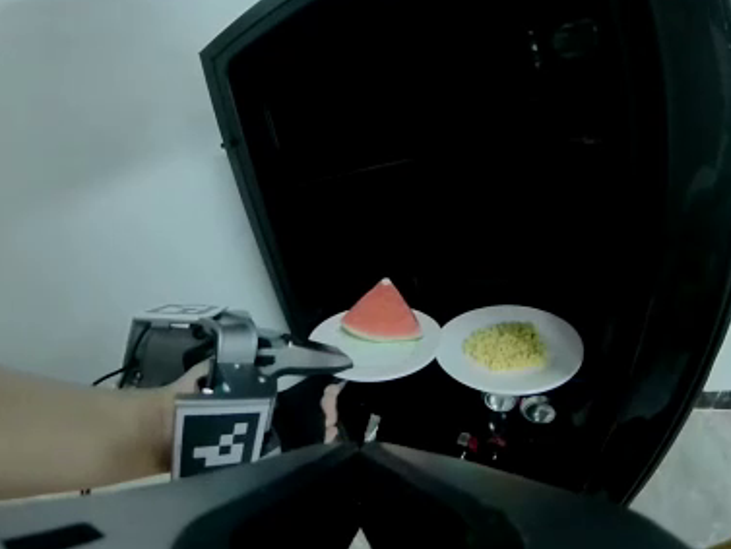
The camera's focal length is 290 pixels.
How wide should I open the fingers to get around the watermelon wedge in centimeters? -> Approx. 6.0 cm.
